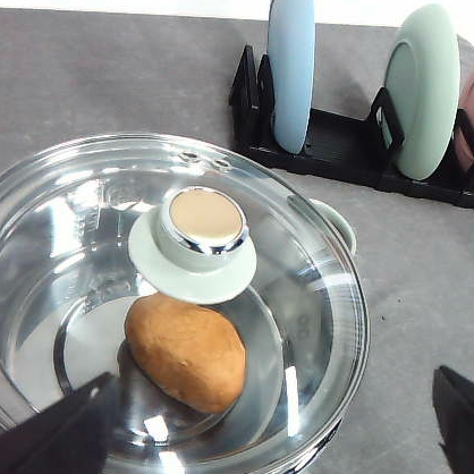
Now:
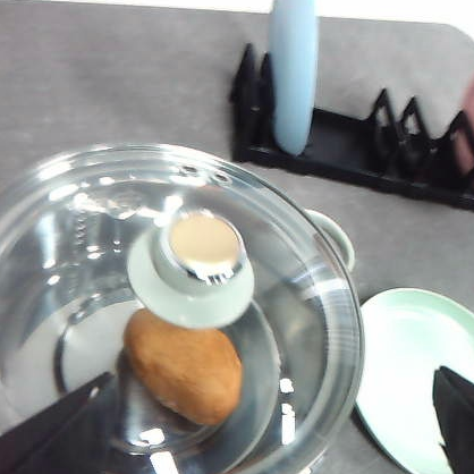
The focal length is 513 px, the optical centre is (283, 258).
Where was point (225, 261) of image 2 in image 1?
[226, 235]
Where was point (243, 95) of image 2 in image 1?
[242, 96]
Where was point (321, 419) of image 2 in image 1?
[327, 399]
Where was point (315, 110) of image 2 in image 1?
[315, 111]
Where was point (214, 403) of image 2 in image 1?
[218, 387]
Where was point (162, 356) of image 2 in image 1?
[165, 341]
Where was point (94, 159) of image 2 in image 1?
[96, 147]
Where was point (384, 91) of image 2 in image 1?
[383, 90]
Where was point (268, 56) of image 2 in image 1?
[266, 57]
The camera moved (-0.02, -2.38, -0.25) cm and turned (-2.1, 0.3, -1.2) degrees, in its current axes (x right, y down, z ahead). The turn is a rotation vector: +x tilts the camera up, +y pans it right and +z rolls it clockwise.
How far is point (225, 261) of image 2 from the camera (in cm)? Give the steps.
Match in image 1: (226, 235)
Lens distortion: small
With the camera's turn undone = (226, 235) rotated by (2.1, -0.3, 1.2) degrees = (224, 215)
Parallax in y = 215 - 261 = -46 px
Pixels from centre = 215 - 258 = -43 px
Depth = (focal length × move down - pixels from centre × move ahead) / parallax = (513 × (-2.38) - (-43) × (-0.25)) / (-46) = (-1220.94 - 10.75) / (-46) = -1231.69 / (-46) = 26.8 cm
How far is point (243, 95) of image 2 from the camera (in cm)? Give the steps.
Match in image 1: (242, 96)
Lens distortion: small
With the camera's turn undone = (242, 96) rotated by (2.1, -0.3, 1.2) degrees = (242, 74)
Parallax in y = 74 - 95 = -21 px
Pixels from centre = 74 - 258 = -184 px
Depth = (focal length × move down - pixels from centre × move ahead) / parallax = (513 × (-2.38) - (-184) × (-0.25)) / (-21) = (-1220.94 - 46) / (-21) = -1266.94 / (-21) = 60.3 cm
